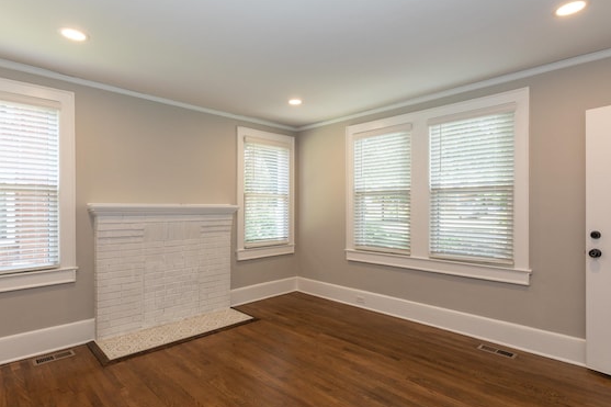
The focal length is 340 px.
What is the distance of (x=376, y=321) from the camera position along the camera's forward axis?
3.91 m

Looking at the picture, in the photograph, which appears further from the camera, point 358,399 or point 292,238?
point 292,238

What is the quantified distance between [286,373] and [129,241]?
83.2 inches

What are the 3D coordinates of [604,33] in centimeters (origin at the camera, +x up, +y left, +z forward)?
(123, -216, 252)

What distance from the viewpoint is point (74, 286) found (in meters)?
3.20

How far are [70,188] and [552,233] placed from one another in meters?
4.46

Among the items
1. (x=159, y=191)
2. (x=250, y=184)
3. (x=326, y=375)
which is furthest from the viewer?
(x=250, y=184)

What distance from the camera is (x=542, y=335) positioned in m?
3.07

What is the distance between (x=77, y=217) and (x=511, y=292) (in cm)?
425

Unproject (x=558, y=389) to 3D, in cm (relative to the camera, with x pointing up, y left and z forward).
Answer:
(-136, -184, 248)

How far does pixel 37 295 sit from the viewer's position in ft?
9.78

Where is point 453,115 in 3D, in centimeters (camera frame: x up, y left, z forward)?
(93, -156, 363)

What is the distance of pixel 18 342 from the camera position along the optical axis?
2.86m

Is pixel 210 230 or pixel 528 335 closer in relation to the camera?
pixel 528 335

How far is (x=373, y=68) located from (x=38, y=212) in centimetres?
331

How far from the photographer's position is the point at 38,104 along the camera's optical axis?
2.99 metres

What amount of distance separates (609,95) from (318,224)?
339 centimetres

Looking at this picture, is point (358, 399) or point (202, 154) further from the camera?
point (202, 154)

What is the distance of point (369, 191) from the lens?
4.43 metres

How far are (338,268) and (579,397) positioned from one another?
9.26 ft

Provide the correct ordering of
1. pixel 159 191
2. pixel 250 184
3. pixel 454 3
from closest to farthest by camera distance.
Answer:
1. pixel 454 3
2. pixel 159 191
3. pixel 250 184

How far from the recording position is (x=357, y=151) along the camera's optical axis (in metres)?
4.56

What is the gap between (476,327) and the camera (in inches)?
136
